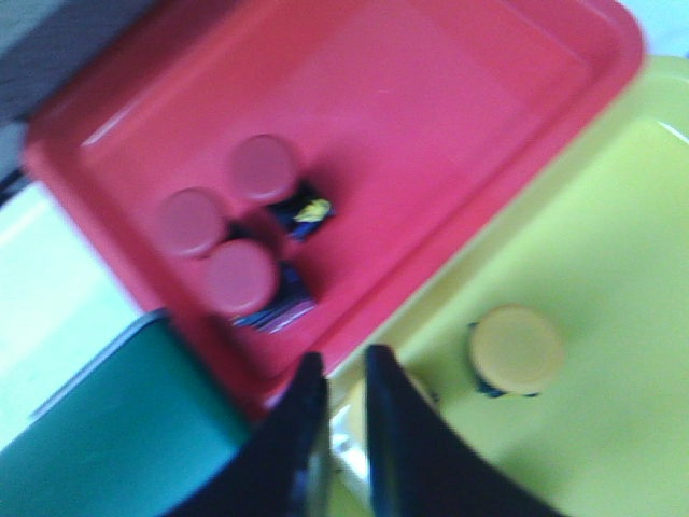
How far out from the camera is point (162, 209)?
0.888ft

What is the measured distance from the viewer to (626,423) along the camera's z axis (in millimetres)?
280

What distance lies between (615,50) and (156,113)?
0.978ft

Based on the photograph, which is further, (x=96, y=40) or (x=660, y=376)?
(x=96, y=40)

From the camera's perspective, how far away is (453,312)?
12.18 inches

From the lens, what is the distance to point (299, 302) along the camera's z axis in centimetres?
29.8

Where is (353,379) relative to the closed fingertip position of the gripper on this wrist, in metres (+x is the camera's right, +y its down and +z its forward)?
(0.004, 0.043, 0.182)

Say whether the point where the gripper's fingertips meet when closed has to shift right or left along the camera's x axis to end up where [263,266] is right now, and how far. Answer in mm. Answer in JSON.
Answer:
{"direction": "left", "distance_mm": 40}

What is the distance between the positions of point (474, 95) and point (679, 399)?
0.207 meters

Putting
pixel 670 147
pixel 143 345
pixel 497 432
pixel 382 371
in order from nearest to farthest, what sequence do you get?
pixel 497 432
pixel 382 371
pixel 143 345
pixel 670 147

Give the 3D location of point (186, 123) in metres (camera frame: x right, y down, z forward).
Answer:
(-0.108, -0.086, 0.373)

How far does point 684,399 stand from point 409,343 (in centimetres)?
14.4

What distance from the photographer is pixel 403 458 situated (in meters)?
0.073

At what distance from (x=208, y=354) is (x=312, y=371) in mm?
203

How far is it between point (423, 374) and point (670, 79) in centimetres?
21.6

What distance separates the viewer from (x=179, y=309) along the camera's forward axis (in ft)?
1.029

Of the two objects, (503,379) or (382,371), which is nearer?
(382,371)

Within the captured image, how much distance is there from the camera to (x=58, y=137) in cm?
36.0

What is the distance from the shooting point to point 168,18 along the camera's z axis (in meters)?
0.359

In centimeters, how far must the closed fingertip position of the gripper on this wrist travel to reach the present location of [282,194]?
16.3

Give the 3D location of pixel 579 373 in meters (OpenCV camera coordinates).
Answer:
(0.129, 0.069, 0.290)

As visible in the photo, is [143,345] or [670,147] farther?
[670,147]

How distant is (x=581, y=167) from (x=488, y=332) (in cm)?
14.3

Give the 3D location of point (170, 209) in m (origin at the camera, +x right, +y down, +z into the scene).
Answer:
(-0.087, -0.019, 0.270)

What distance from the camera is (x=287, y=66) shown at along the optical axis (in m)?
0.370

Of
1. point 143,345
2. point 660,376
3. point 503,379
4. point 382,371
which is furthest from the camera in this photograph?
point 660,376

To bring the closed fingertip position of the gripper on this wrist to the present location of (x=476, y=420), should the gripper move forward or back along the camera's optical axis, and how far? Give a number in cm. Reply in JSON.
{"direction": "back", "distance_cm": 3.5}
